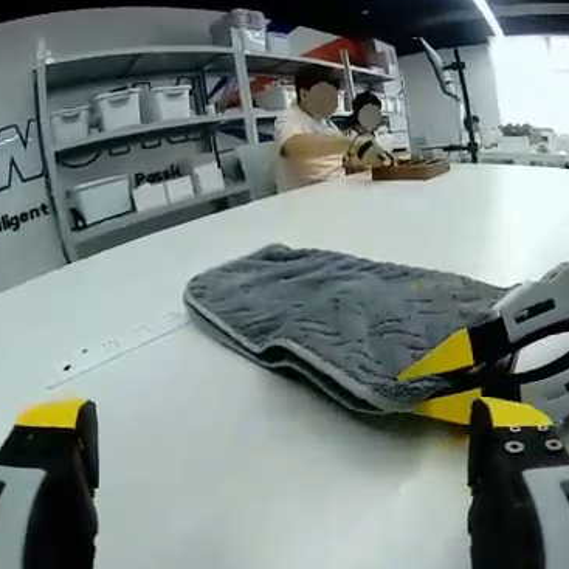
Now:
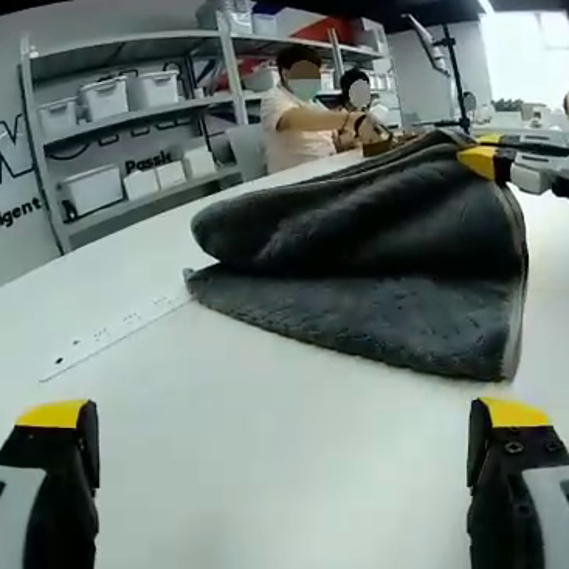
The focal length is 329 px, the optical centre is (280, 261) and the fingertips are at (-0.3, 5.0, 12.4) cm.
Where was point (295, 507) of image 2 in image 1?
[295, 519]
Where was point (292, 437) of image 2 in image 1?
[292, 454]
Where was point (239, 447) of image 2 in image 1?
[241, 460]
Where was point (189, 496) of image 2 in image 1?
[192, 505]
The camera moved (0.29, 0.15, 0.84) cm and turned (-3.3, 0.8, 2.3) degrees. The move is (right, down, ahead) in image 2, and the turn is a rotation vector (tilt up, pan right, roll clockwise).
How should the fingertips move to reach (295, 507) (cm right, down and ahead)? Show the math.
In image 1: (295, 519)
Lens distortion: too large to triangulate
Depth by eye: about 13.0 cm
Right of the camera: about 0.8 cm
Down from the camera: about 12.3 cm
From the fingertips = (right, down, depth) - fingertips = (0.8, 12.3, 13.0) - (-0.3, 5.0, 12.4) = (1.1, 7.3, 0.6) cm
Would closing now pinch that exact spot? no
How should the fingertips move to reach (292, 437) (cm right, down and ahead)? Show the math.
In image 1: (292, 454)
Lens distortion: too large to triangulate
Depth by eye: about 17.4 cm
Right of the camera: about 0.7 cm
Down from the camera: about 10.4 cm
From the fingertips = (right, down, depth) - fingertips = (0.7, 10.4, 17.4) - (-0.3, 5.0, 12.4) = (1.0, 5.4, 5.0) cm
Would closing now pinch that exact spot? no
